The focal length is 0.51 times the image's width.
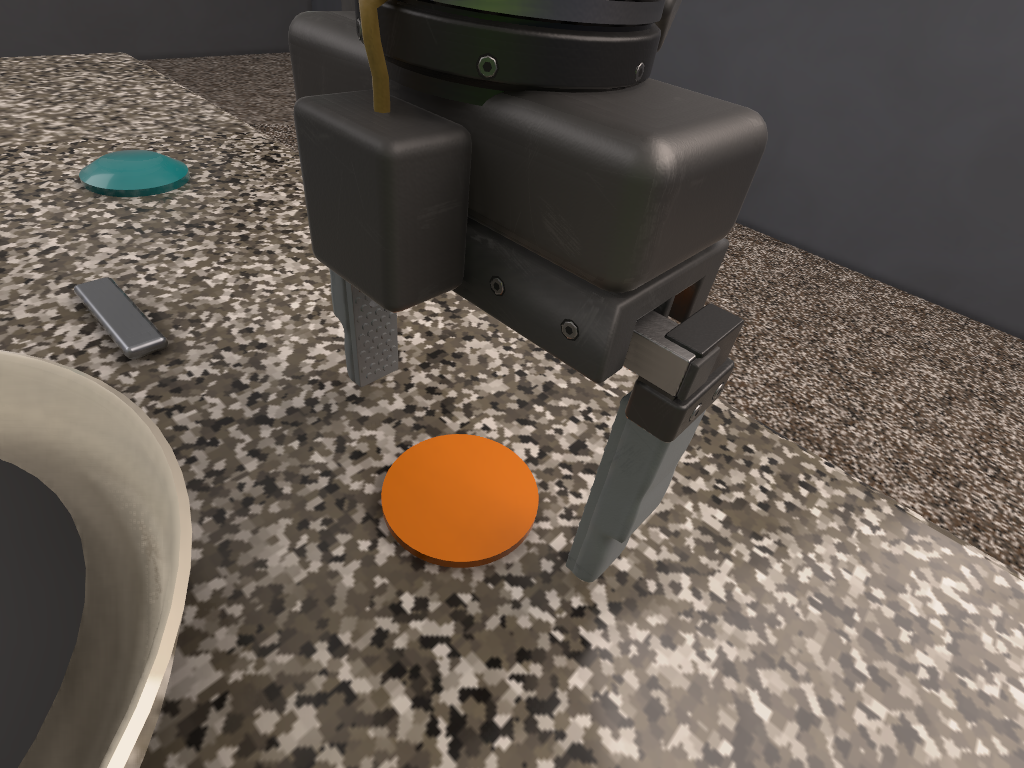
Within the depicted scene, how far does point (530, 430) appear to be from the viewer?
242mm

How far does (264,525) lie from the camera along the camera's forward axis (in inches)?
7.52

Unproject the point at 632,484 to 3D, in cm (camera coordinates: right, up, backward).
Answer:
(3.0, -2.5, -13.5)

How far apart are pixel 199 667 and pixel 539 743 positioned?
0.099 m

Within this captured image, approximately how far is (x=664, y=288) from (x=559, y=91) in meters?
0.042

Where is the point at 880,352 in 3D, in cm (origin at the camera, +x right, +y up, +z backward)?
(125.8, 10.8, -183.9)

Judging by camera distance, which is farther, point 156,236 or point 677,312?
point 156,236

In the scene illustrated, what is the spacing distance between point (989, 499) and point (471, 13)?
180.4 centimetres

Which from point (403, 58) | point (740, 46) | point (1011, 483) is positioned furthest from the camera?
point (740, 46)

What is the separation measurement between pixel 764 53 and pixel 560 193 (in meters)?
2.685

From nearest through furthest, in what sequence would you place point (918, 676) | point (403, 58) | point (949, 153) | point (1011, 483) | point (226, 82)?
point (403, 58)
point (918, 676)
point (1011, 483)
point (949, 153)
point (226, 82)

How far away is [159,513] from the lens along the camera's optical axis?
136 mm

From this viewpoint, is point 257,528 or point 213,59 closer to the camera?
point 257,528

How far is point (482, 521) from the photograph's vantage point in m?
0.198

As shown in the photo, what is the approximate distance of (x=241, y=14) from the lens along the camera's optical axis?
372.4 centimetres

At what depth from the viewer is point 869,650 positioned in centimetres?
18.2

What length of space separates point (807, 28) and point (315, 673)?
2.682 metres

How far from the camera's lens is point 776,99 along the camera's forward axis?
224.0 centimetres

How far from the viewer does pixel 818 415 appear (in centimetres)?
154.4

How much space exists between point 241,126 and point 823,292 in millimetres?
2206

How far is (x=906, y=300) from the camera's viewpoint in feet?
7.079

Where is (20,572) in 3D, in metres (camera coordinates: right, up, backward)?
(-0.114, -0.044, -0.125)

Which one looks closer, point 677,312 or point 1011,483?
point 677,312
